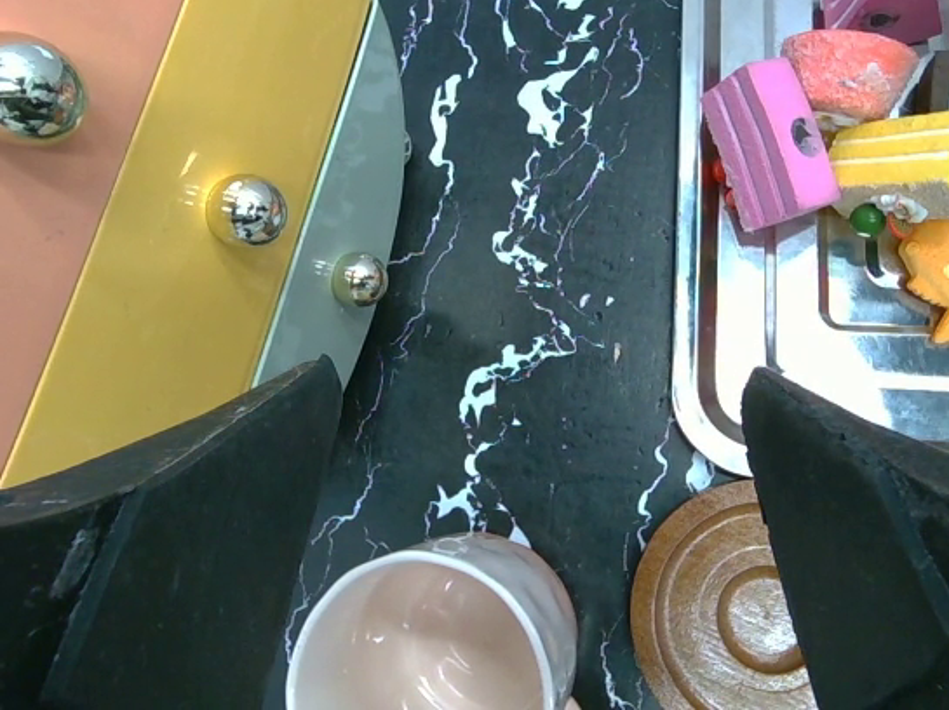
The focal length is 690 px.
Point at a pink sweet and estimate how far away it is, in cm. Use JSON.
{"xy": [760, 119], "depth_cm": 27.8}
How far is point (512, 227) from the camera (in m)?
0.337
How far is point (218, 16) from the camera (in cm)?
19.1
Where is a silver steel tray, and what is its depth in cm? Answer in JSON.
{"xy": [787, 300], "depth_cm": 30.4}
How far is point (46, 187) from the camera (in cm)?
15.2
